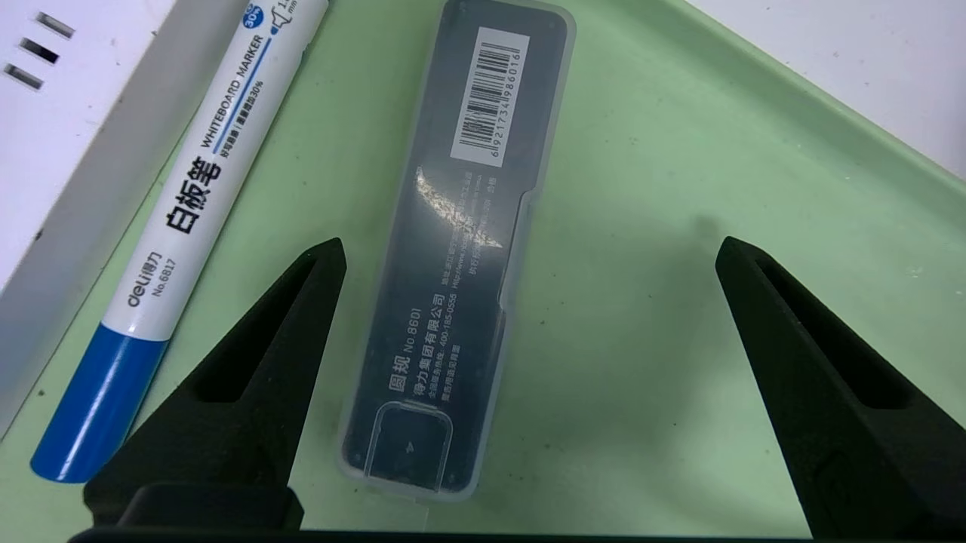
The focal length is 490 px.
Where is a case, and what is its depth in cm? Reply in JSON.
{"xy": [453, 256], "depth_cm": 12.3}
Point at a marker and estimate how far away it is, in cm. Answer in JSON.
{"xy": [181, 226], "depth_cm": 12.1}
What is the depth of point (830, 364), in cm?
8.4
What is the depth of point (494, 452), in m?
0.132
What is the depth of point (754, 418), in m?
0.135
